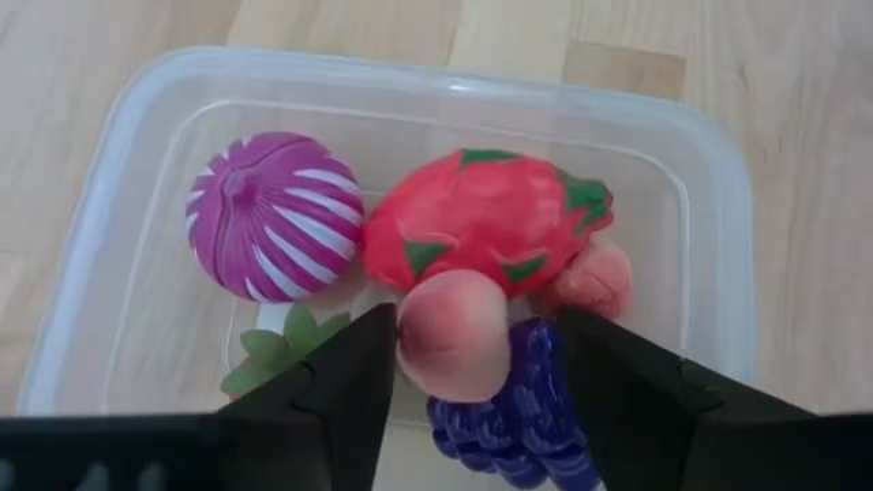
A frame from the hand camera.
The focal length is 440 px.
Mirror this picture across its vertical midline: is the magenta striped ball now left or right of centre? Right
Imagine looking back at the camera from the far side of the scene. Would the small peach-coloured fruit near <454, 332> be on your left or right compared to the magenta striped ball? Left
